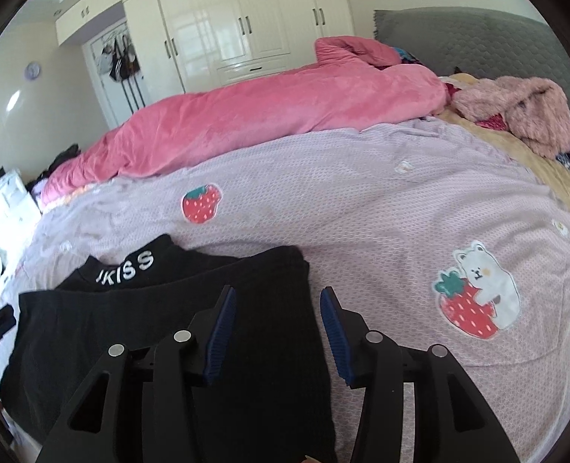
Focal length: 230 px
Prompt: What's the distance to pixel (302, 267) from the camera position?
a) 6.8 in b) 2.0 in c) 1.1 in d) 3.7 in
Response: a

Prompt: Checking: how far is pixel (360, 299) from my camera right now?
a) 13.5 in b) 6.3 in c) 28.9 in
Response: b

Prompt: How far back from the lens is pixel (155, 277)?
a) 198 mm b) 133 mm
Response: a

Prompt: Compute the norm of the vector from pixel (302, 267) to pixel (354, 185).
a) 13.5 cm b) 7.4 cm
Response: a

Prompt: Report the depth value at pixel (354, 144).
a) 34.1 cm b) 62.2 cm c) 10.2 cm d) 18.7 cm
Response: a

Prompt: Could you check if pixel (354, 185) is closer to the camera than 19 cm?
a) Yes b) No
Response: b

